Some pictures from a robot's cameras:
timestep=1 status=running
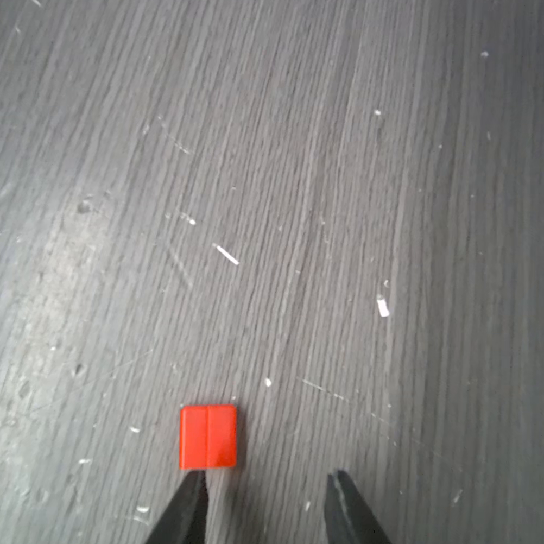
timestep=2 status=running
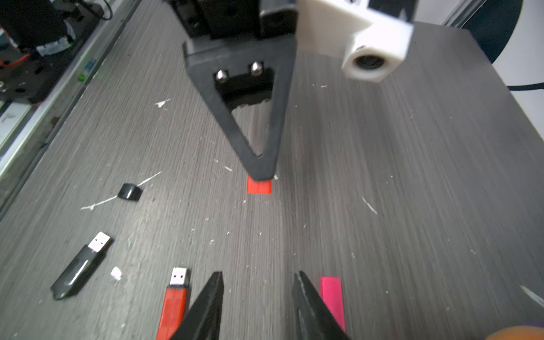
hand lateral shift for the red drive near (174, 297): 7.6 centimetres left
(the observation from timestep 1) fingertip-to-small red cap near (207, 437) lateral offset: 2.1 centimetres left
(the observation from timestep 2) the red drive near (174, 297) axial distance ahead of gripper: 3.8 centimetres
